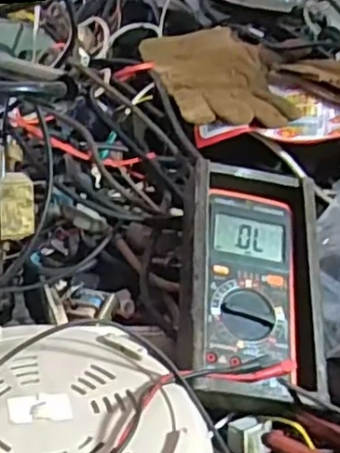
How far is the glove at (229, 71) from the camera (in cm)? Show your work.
Opposite edges: (139, 44), (300, 116)
Real span ≈ 21.4 cm
Apparent span = √((300 − 139)² + (116 − 44)²) = 176 px
Focal length ≈ 680 px
Depth = focal length × real span ÷ apparent span = 680 × 21.4 ÷ 176 = 82.7 cm
